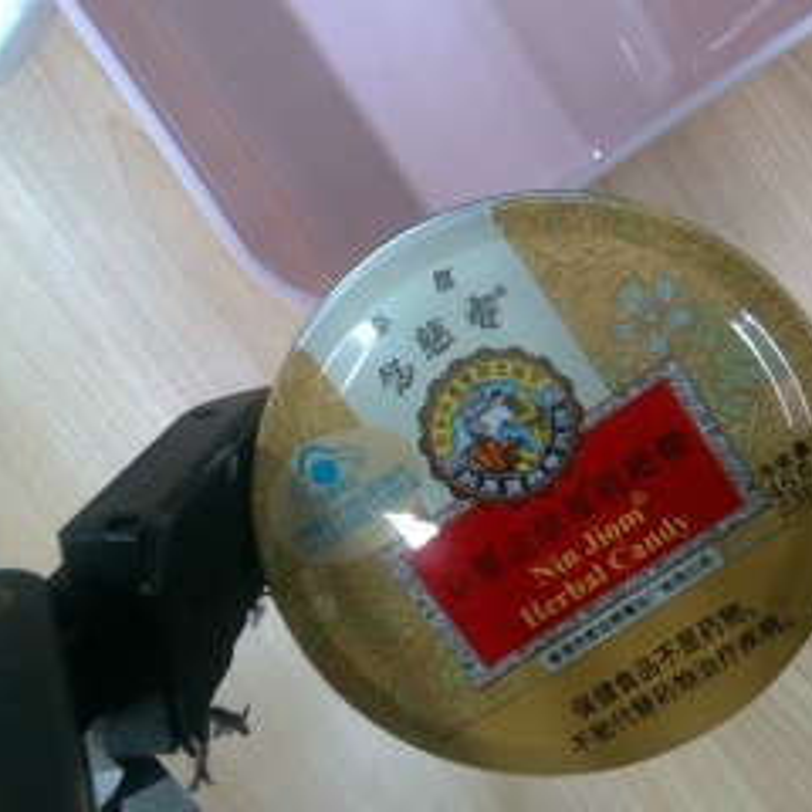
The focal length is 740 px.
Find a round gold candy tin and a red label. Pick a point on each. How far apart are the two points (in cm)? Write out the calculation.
Round gold candy tin: at (553, 482), depth ≈ 7.8 cm
Red label: at (519, 566), depth ≈ 8.0 cm
Offset across the image ≈ 1.0 cm
Depth offset = 8.0 − 7.8 = 0.2 cm
Straight-line distance = √(offset across the image² + depth offset²) = √(1.0² + 0.2²) = 1.0 cm
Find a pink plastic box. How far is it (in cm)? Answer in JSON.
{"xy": [343, 116], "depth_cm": 24.9}
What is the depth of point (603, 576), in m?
0.080
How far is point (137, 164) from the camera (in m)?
0.246
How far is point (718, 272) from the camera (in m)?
0.076
